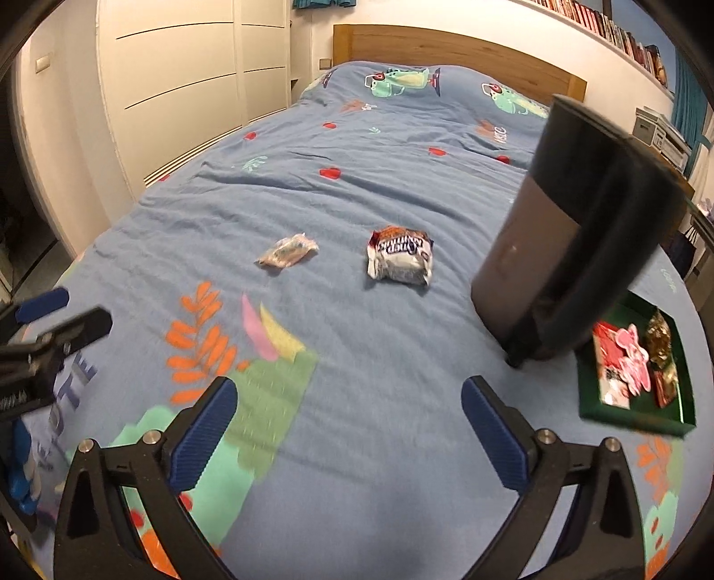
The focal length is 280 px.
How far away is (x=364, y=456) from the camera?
0.181m

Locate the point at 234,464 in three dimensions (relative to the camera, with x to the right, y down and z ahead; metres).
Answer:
(-0.090, 0.130, 0.173)

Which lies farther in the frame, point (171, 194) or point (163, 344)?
point (171, 194)

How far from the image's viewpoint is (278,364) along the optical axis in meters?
0.232

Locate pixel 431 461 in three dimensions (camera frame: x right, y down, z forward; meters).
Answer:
(0.063, 0.124, 0.176)

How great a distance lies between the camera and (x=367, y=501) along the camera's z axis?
158 millimetres

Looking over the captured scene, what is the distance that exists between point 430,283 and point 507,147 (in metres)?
0.748

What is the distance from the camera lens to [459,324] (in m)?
0.258

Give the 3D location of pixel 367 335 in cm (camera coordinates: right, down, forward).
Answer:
(1.7, 3.4, 25.1)

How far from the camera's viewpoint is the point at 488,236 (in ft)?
1.147

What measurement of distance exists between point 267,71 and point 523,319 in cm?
167.8

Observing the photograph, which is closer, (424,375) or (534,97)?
(424,375)

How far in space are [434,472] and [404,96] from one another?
125.6 cm

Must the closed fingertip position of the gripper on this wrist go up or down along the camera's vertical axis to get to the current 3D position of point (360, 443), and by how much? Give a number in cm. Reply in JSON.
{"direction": "down", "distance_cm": 7.4}

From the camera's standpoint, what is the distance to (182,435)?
67 millimetres

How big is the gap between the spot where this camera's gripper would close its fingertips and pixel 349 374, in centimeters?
10.2

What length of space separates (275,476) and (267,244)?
0.856 ft

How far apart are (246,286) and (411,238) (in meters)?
0.184

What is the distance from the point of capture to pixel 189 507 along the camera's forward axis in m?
0.140

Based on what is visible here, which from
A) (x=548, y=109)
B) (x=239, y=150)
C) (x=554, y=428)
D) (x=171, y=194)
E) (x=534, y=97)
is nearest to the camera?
(x=554, y=428)

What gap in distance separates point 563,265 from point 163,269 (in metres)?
0.435

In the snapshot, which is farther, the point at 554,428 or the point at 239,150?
the point at 239,150

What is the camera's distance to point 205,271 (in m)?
0.300

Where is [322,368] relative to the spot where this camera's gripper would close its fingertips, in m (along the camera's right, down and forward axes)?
(-0.024, 0.024, 0.101)

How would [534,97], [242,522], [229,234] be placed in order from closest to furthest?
[242,522]
[229,234]
[534,97]

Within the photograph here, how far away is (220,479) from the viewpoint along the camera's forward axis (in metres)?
0.163

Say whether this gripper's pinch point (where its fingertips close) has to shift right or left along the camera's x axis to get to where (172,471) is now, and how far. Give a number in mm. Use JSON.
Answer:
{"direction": "left", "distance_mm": 51}
